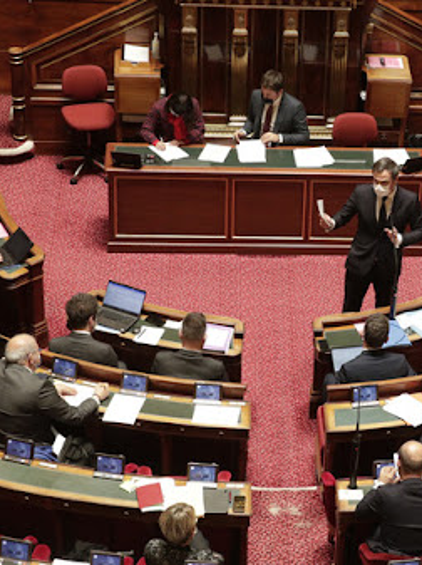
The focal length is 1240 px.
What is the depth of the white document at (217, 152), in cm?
987.5
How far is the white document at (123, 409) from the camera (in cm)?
693.8
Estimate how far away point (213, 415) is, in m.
6.980
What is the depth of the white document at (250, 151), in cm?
993.8
